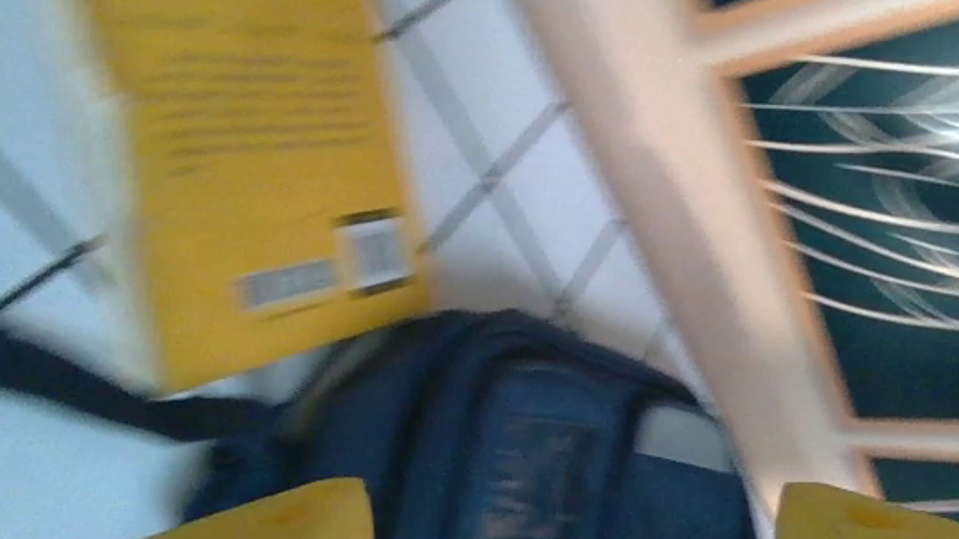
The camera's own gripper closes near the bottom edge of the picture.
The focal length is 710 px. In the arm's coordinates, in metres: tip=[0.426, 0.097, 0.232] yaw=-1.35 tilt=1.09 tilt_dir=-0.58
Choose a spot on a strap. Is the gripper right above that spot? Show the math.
Strap: pixel (25, 369)
Where the gripper would land: (1, 446)
Error right in the picture: about 0.003 m
Error up in the picture: about 0.025 m
Picture right, in the arm's axes = (cos(yaw), sin(yaw)) = (cos(-1.35), sin(-1.35)) = (0.219, -0.976)
Picture up, in the arm's axes = (-sin(yaw), cos(yaw)) = (0.976, 0.219)
Move = error right * picture right + error up * picture up = 0.003 * (0.219, -0.976) + 0.025 * (0.976, 0.219) = (0.025, 0.003) m
Goal = tip + move = (0.426, 0.097) + (0.025, 0.003) = (0.451, 0.100) m
Length of the move = sqrt(0.025^2 + 0.003^2) = 0.025 m
Lined up (within 0.02 m)? 0.025 >= 0.02, so no
